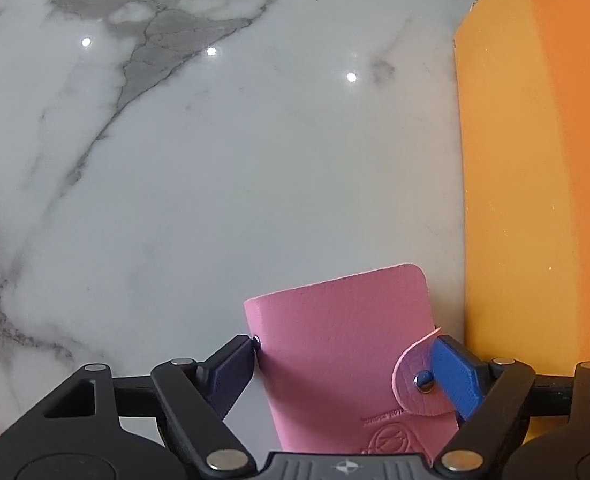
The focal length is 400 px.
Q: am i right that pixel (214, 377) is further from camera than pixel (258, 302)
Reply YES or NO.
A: NO.
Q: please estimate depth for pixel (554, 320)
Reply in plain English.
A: From the viewpoint of this photo, pixel (554, 320) is 111 mm away.
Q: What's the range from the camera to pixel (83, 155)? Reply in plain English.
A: Relative to the camera, pixel (83, 155) sits at a depth of 176 mm.
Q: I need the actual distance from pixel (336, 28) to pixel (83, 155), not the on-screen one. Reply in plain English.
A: The 3D distance between pixel (336, 28) and pixel (83, 155) comes to 156 mm.
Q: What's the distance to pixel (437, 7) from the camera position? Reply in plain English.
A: Relative to the camera, pixel (437, 7) sits at a depth of 229 mm.
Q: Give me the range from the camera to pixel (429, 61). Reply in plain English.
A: Pixel (429, 61) lies at roughly 214 mm from the camera.
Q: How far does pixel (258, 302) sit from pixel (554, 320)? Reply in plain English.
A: The distance of pixel (554, 320) from pixel (258, 302) is about 104 mm.
